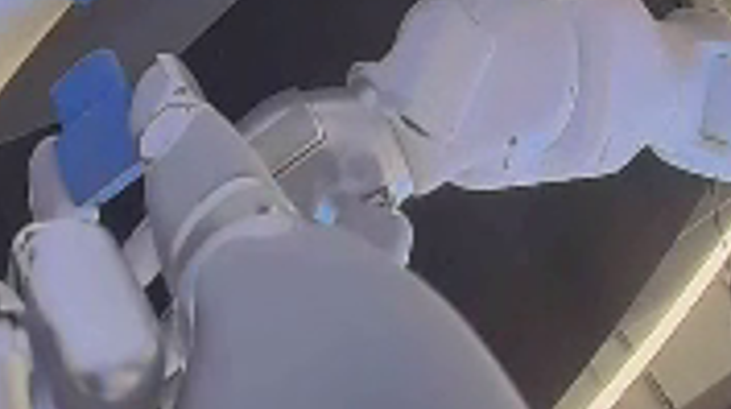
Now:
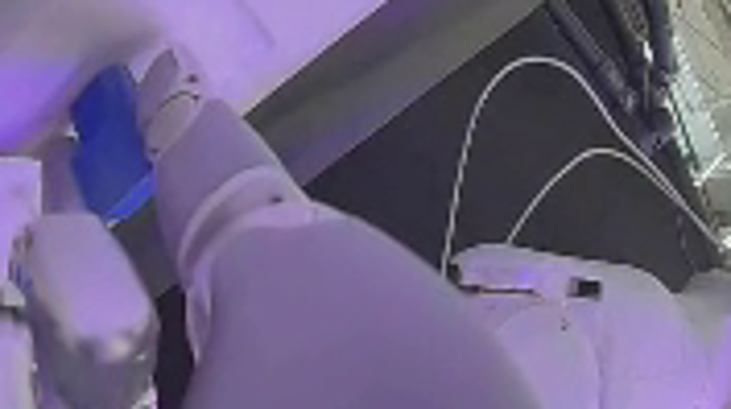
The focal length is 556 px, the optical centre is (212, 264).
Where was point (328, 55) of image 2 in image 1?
out of view
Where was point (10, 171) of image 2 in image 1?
out of view
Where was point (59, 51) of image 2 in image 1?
out of view
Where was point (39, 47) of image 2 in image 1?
out of view
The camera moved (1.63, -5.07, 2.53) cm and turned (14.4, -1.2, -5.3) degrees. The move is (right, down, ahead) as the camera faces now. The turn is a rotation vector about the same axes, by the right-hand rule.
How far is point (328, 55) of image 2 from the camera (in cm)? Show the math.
Match in image 1: out of view, so can't triangulate
Estimated depth ≈ 26.0 cm
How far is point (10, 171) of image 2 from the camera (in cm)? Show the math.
Match in image 1: out of view, so can't triangulate
Estimated depth ≈ 16.8 cm
